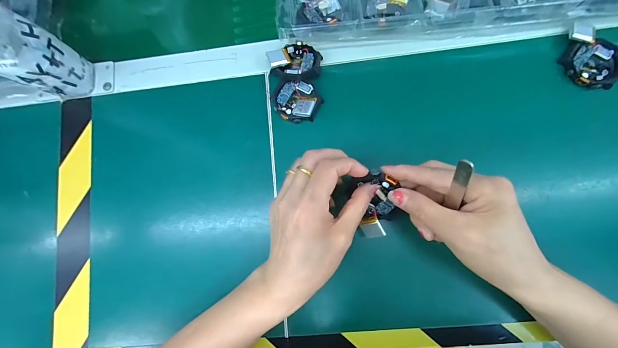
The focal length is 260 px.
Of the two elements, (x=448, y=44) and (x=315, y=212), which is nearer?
(x=315, y=212)

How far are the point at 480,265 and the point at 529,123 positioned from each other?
0.199 m

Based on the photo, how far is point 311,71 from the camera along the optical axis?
279 millimetres

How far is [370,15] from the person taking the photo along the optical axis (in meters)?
0.287

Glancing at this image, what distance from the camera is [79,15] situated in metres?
0.375

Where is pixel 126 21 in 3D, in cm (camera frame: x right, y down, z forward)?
(-30.1, -25.1, 42.7)

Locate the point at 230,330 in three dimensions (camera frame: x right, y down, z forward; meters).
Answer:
(-0.063, 0.126, 0.208)

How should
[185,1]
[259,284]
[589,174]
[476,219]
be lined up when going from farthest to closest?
1. [185,1]
2. [589,174]
3. [259,284]
4. [476,219]

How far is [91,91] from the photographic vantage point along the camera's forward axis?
31.1 cm

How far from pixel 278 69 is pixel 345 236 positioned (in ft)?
0.617

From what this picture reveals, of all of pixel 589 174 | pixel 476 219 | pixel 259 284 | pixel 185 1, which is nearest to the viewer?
pixel 476 219

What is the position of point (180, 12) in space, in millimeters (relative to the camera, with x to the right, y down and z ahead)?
(-206, -258, 415)

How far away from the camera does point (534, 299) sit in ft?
0.582

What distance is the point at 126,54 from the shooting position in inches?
15.95

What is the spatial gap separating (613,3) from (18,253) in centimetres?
85.5

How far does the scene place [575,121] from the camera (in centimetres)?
27.2

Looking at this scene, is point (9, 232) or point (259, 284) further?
point (9, 232)

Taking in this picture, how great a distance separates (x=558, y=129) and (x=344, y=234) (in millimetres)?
266

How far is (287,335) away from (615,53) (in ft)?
1.436

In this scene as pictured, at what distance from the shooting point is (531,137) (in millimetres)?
283

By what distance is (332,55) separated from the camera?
0.298m

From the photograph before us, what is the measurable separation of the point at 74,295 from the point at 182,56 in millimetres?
291

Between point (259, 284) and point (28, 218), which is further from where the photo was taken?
point (28, 218)
